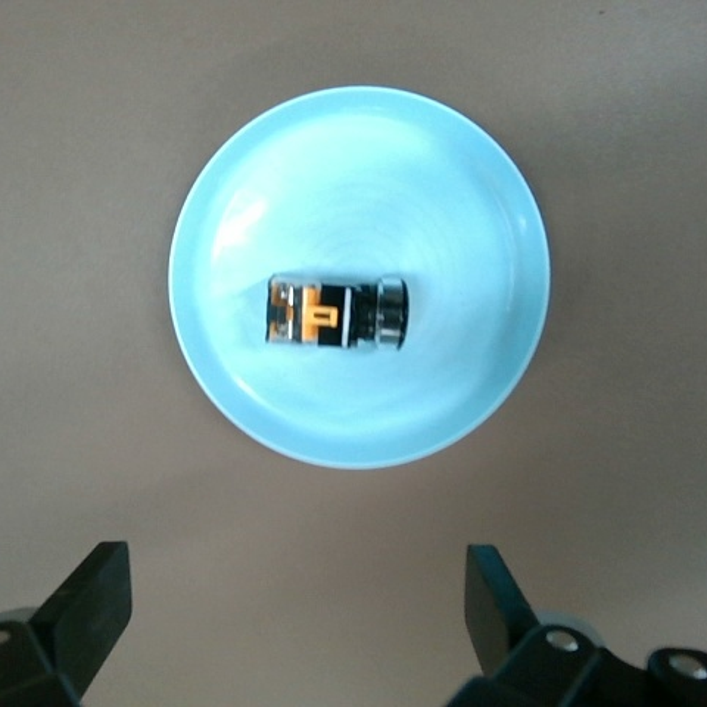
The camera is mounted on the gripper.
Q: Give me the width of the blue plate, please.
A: ~18.4 cm
